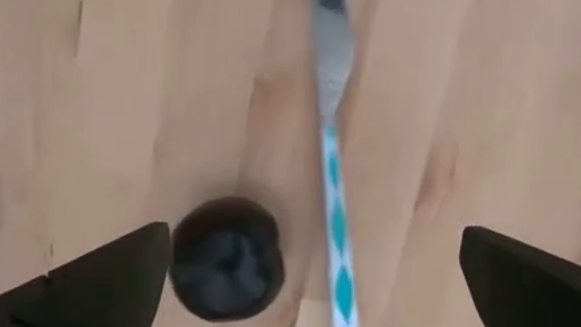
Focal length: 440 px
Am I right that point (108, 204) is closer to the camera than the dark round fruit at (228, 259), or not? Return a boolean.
false
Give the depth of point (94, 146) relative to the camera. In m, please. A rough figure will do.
The camera sees point (94, 146) at a depth of 0.23 meters.
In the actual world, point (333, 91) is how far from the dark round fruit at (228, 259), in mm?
From point (333, 91) to the dark round fruit at (228, 259) it is 94 millimeters.
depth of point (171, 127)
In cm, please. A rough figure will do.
The range from the camera to point (171, 127) is 22 centimeters.
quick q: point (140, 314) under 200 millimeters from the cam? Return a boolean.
true
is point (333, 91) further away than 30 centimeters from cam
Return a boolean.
false
